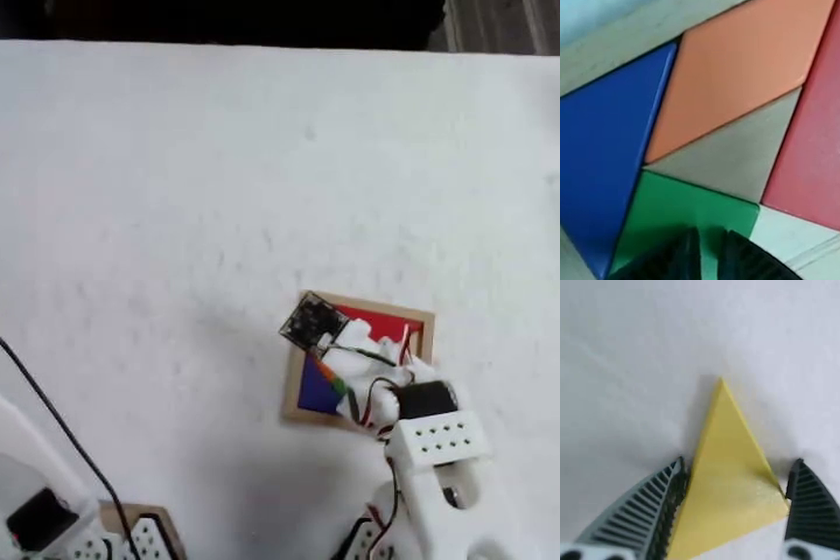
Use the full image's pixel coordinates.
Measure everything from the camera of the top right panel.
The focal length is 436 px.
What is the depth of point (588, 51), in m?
0.11
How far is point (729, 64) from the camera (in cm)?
11.5
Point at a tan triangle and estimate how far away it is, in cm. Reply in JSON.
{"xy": [731, 157], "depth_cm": 12.1}
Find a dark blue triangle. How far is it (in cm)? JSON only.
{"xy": [590, 162], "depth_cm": 11.3}
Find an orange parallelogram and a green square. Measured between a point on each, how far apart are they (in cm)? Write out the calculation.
Orange parallelogram: at (750, 50), depth ~ 11.6 cm
Green square: at (692, 210), depth ~ 12.1 cm
Gap across the image ~ 4.5 cm
Depth gap = 12.1 - 11.6 = 0.5 cm
Straight-line distance = sqrt(gap across the image**2 + depth gap**2) = sqrt(4.5**2 + 0.5**2) = 4.5 cm
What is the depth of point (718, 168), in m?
0.12
